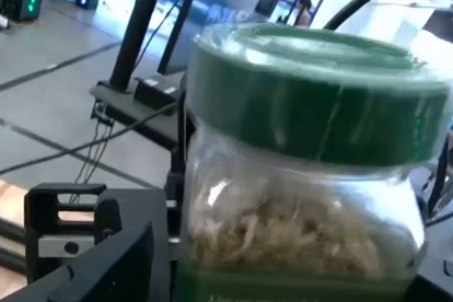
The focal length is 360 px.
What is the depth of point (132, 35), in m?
0.88
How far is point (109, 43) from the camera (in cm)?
477.3
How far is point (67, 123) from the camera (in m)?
2.70
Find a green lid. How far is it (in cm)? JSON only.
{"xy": [326, 96], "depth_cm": 5.3}
